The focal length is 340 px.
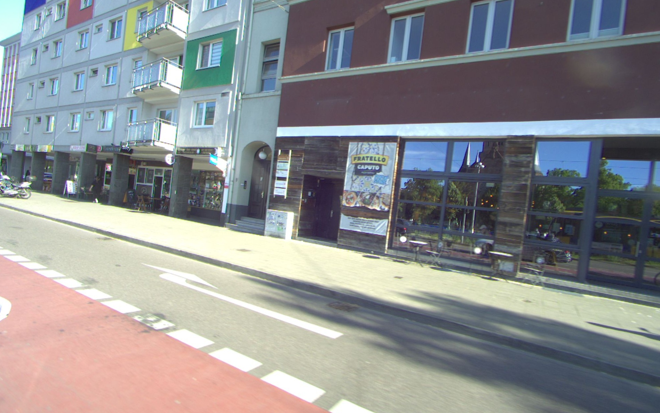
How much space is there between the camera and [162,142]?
17352mm

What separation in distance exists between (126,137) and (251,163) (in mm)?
9696

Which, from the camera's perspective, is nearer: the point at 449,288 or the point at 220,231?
the point at 449,288

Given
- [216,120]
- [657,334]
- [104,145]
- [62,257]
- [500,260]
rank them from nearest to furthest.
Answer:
1. [657,334]
2. [62,257]
3. [500,260]
4. [216,120]
5. [104,145]

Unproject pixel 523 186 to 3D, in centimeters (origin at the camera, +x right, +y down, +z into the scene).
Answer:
(531, -52, 939)

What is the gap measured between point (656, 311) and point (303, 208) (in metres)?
10.5

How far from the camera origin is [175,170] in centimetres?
1802

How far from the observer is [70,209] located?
16910 millimetres

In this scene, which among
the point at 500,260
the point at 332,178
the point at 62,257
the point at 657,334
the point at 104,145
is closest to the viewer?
the point at 657,334

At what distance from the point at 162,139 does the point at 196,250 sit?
1044 centimetres

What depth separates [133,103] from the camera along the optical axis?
20.3 m

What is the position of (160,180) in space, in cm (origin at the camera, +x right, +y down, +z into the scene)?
(-1263, -184, 2583)

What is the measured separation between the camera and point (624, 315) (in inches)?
270

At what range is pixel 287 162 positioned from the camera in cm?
1379

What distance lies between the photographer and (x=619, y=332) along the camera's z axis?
569 cm

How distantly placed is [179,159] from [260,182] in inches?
185

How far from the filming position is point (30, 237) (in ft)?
29.3

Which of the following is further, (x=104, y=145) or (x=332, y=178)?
(x=104, y=145)

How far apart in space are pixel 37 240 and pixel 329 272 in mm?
7368

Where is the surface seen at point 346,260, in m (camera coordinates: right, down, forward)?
(0.48, 1.53, 10.10)

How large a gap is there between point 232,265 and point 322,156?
631cm

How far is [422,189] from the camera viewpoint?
1625 centimetres
